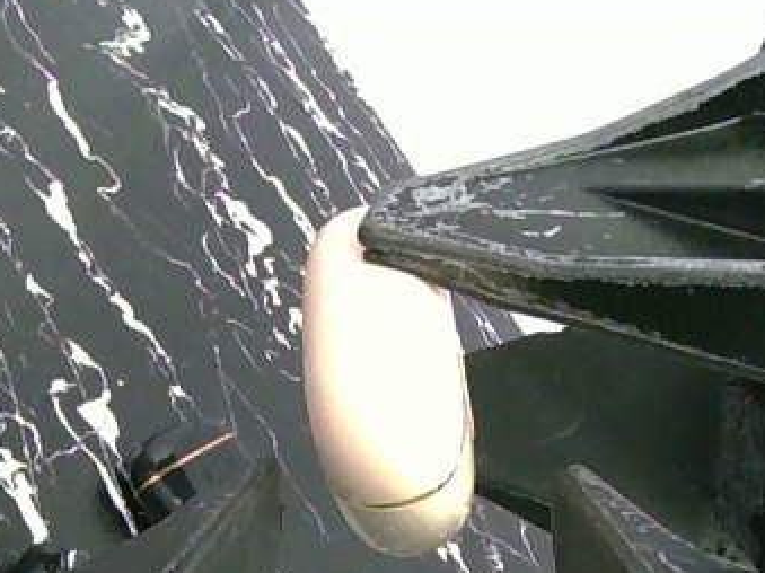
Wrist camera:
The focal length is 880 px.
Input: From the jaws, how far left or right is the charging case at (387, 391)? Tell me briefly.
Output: About 3 millimeters left, I think.
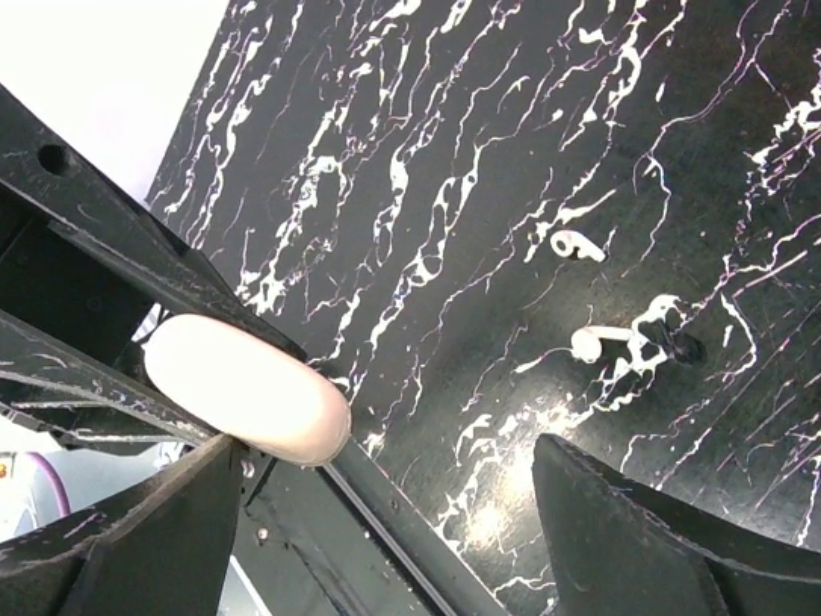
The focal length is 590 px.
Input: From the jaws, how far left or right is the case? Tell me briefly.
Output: About 31 millimeters left, I think.
